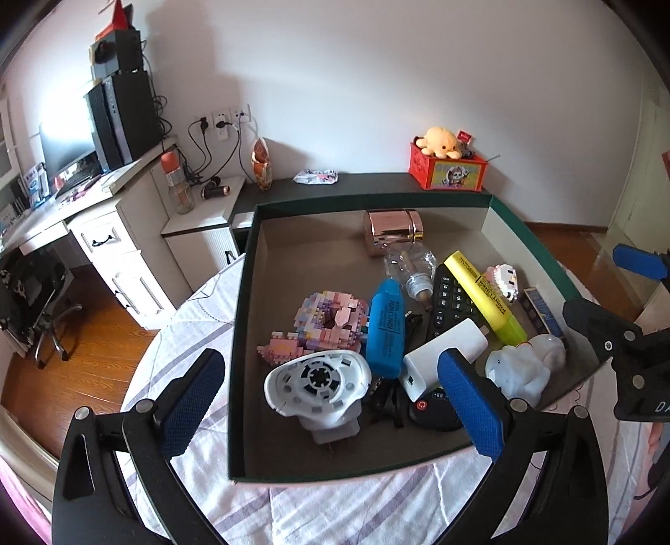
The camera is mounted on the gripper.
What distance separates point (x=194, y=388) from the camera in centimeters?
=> 8.0 cm.
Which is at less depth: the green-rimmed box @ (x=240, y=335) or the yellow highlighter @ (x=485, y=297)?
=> The green-rimmed box.
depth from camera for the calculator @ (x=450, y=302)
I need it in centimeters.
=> 19.3 cm.
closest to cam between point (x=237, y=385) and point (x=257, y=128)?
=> Point (x=237, y=385).
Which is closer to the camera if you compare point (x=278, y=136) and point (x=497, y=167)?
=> Point (x=278, y=136).
